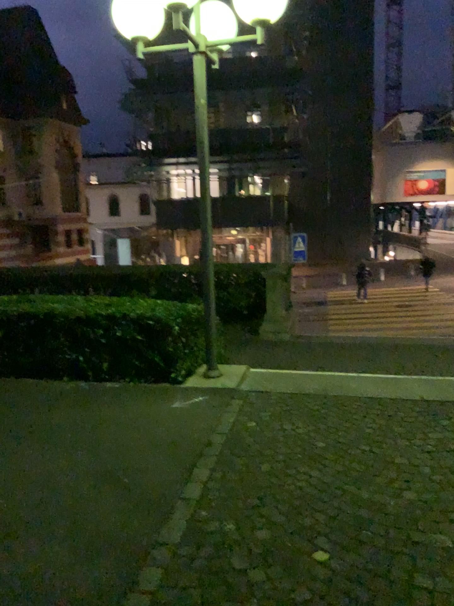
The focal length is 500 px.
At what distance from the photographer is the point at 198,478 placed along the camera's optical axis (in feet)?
10.6

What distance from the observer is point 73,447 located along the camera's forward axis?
148 inches

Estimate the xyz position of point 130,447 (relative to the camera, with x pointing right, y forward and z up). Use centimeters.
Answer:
(-71, 370, -111)

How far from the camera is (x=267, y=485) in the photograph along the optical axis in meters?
3.12

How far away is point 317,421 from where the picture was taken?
4.11m

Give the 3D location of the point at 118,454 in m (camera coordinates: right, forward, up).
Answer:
(-0.77, 3.59, -1.12)

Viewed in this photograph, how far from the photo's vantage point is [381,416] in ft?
13.7

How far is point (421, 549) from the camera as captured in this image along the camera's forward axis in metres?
2.47

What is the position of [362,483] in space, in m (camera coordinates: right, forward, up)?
(0.84, 3.12, -1.15)

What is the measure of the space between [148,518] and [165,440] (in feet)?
3.40

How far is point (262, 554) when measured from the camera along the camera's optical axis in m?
2.46

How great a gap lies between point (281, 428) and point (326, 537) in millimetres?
1417

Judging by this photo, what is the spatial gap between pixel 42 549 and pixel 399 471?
2.17 meters

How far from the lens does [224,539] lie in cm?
258

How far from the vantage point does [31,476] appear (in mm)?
3332
